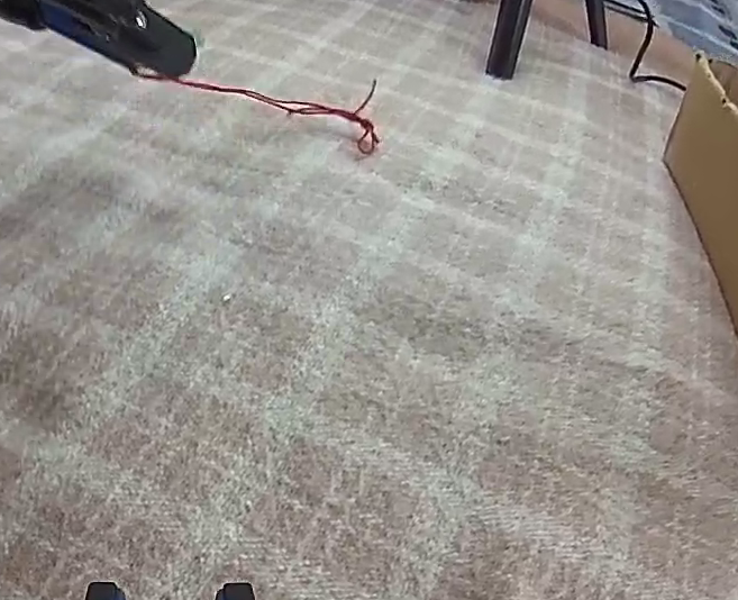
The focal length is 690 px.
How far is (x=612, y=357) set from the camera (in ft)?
0.728

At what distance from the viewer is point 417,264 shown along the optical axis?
0.236 m

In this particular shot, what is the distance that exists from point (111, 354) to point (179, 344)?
20 millimetres

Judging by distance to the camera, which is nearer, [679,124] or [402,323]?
[402,323]

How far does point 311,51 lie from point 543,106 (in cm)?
12.5

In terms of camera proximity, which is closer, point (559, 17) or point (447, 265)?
point (447, 265)

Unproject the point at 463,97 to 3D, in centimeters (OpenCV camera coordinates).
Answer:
(5.2, -10.3, 34.3)

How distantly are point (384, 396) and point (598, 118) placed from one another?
0.243m

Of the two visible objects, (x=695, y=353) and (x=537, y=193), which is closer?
(x=695, y=353)

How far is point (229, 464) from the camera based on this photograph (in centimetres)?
16.8

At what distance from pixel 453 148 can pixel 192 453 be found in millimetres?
189

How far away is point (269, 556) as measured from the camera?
0.152 meters

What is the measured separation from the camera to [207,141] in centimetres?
27.6

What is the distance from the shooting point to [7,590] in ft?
0.434

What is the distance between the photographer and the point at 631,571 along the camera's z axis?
16.7 cm

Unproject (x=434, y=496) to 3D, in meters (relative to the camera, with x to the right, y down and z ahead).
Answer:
(0.018, 0.049, 0.172)

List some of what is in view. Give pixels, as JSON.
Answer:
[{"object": "red cord", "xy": [294, 99]}]

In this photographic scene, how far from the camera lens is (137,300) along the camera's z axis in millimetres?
204
